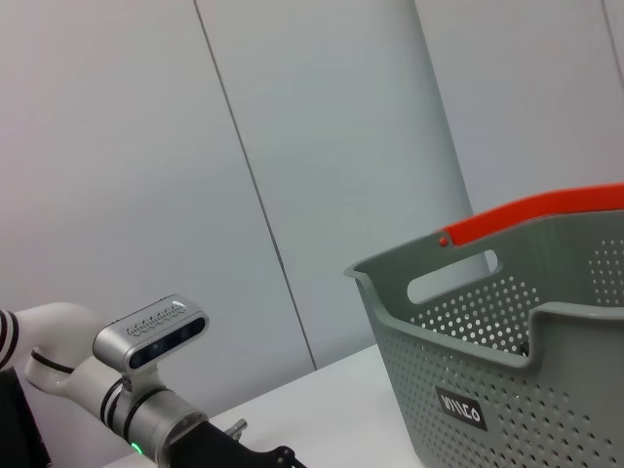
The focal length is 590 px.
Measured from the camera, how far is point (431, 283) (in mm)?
985

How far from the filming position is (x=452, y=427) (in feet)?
1.468

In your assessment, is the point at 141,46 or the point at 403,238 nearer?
the point at 141,46

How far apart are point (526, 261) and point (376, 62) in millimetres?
455

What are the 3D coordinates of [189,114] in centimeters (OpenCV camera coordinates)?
(-18.8, -17.9, 87.3)

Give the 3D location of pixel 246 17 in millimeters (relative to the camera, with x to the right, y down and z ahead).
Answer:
(-107, -328, 888)

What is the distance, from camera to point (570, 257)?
623mm

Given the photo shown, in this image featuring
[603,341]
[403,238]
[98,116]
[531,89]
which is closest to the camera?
[603,341]

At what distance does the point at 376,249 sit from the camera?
38.25 inches

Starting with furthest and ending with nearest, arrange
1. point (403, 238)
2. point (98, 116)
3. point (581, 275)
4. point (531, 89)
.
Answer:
point (403, 238) → point (98, 116) → point (531, 89) → point (581, 275)

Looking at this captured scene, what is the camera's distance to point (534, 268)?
2.093ft

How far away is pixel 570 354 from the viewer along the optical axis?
29.5cm

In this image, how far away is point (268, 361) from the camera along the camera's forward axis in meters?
0.930

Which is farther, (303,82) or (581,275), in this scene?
(303,82)

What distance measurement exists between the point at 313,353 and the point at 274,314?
0.093 meters

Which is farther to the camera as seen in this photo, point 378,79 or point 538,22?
point 378,79

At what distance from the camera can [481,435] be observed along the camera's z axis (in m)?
0.408

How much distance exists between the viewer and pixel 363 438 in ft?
2.133

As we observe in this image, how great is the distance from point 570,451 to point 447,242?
1.026 feet

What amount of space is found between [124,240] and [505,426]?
0.633m

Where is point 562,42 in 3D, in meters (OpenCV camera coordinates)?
(0.264, -0.210, 0.645)

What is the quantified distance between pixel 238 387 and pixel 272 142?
0.383 meters

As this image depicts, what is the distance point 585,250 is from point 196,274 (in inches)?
21.15
